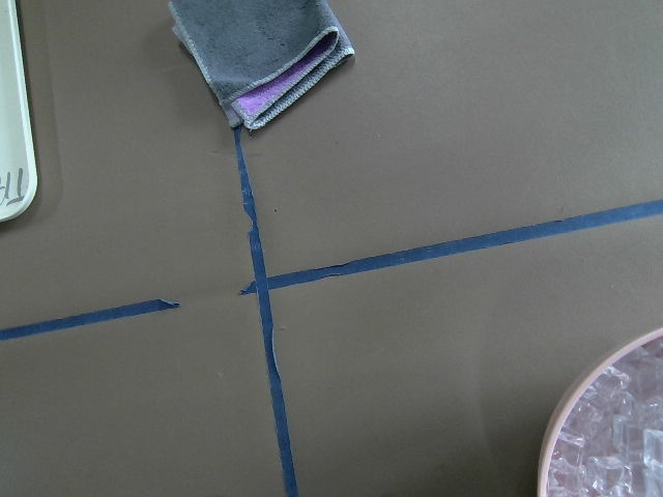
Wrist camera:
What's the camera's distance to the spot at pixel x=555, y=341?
Approximately 33.9 centimeters.
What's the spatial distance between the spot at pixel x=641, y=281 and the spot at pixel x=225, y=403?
Looks like 32.2 centimeters.
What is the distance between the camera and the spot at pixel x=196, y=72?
Around 42.1 centimeters.
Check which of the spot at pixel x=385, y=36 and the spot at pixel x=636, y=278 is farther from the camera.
The spot at pixel x=385, y=36 is the farther one.
